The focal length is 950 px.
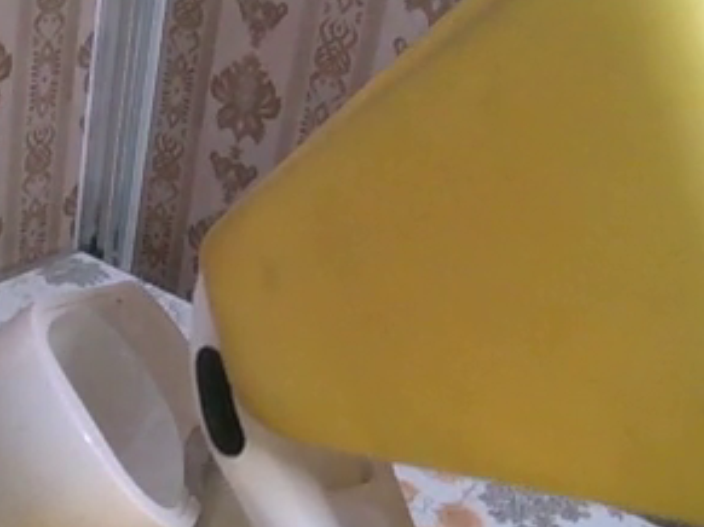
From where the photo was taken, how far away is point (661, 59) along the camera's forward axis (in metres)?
0.044

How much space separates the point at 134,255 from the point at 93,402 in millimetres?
813

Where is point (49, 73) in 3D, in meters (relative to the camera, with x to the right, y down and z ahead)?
(-0.246, -0.154, 0.749)

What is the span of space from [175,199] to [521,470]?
801 mm

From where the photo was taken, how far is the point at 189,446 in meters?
0.081

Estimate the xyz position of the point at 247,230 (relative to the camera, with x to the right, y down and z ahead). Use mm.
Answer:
(-7, -2, 60)

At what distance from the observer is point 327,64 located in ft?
2.382

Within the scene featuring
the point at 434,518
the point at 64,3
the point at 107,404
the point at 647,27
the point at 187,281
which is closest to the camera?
the point at 647,27

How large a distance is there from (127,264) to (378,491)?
0.818 m

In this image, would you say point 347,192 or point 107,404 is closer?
point 347,192

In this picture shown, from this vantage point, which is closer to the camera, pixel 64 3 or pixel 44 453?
pixel 44 453

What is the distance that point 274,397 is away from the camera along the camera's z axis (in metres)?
0.063

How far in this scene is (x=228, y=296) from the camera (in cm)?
6.2

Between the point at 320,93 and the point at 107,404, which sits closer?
the point at 107,404

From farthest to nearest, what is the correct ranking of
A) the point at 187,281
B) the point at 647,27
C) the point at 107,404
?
the point at 187,281 > the point at 107,404 > the point at 647,27

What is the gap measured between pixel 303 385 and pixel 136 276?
84.1 cm

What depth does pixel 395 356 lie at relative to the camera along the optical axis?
56 mm

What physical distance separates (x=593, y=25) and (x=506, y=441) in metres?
0.023

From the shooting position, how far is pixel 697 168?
4.4 cm

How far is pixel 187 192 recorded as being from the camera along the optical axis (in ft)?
2.709

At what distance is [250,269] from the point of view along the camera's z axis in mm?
60

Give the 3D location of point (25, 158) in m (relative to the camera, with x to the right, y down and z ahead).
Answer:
(-0.271, -0.087, 0.761)
